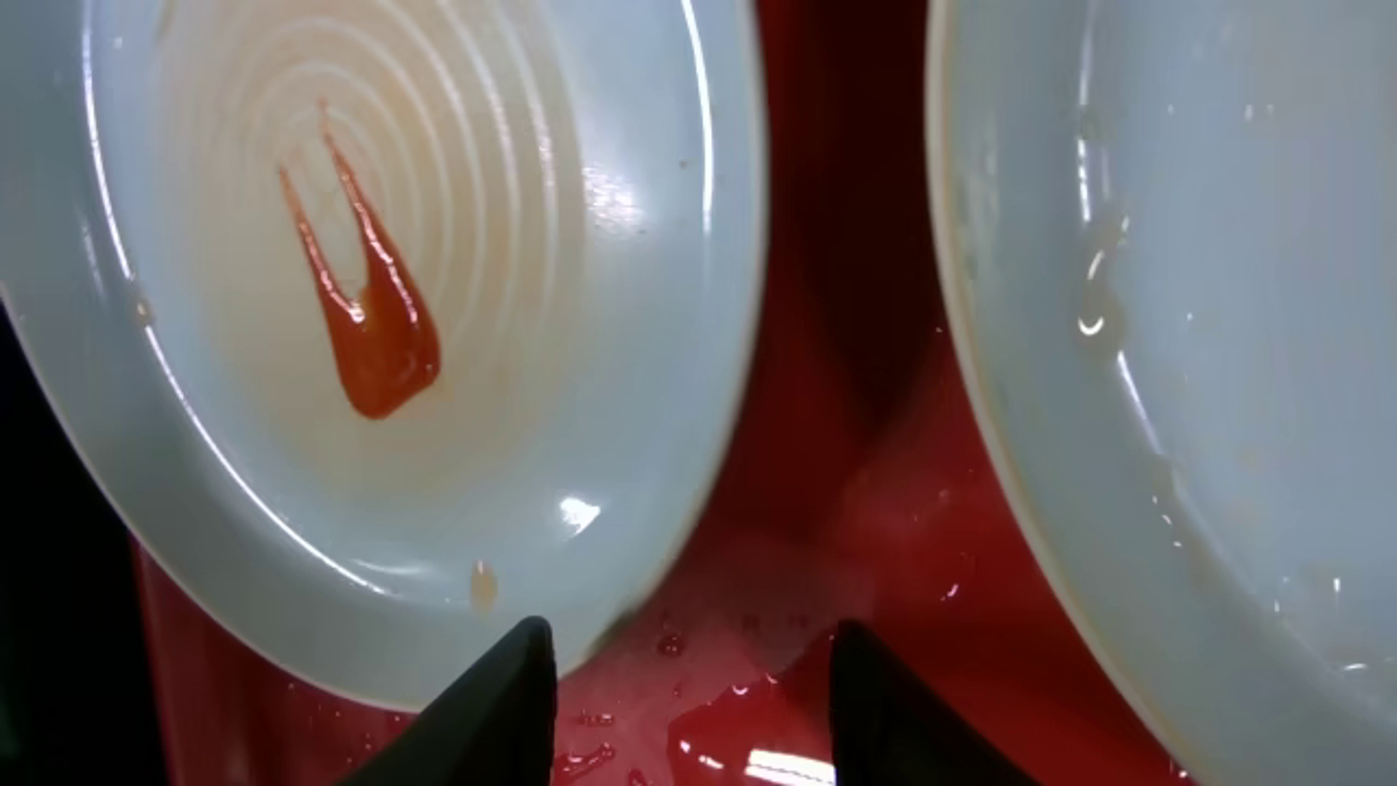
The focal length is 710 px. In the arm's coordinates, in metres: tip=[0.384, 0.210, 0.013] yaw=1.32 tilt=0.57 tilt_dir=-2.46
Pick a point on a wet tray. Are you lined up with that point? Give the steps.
Wet tray: pixel (852, 505)
Where the gripper would land: (751, 597)
Error right in the picture ≈ 0.016 m
Error up in the picture ≈ 0.018 m
Picture right, in the arm's axes = (cos(yaw), sin(yaw)) = (cos(1.32), sin(1.32)) = (0.248, 0.969)
Picture up, in the arm's axes = (-sin(yaw), cos(yaw)) = (-0.969, 0.248)
Move = error right × picture right + error up × picture up = 0.016 × (0.248, 0.969) + 0.018 × (-0.969, 0.248) = (-0.013, 0.020) m
Target = tip + move = (0.384, 0.210) + (-0.013, 0.020) = (0.371, 0.230) m
Distance to move = √((-0.013)² + 0.020²) = 0.024 m
Lined up (within 0.02 m)? 0.024 ≥ 0.02, so no
